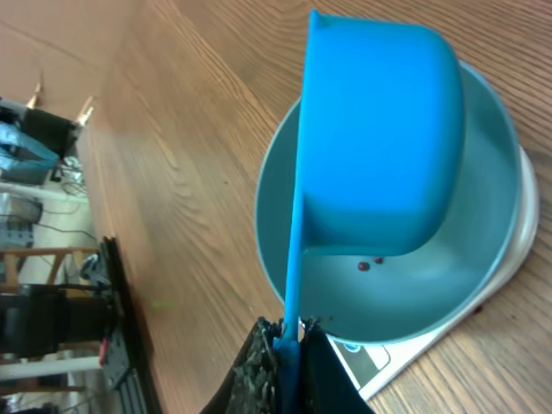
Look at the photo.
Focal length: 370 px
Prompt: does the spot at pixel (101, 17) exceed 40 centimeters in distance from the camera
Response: Yep

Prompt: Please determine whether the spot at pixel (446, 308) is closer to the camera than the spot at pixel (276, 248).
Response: Yep

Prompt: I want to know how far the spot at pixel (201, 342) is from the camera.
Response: Approx. 44.5 centimeters

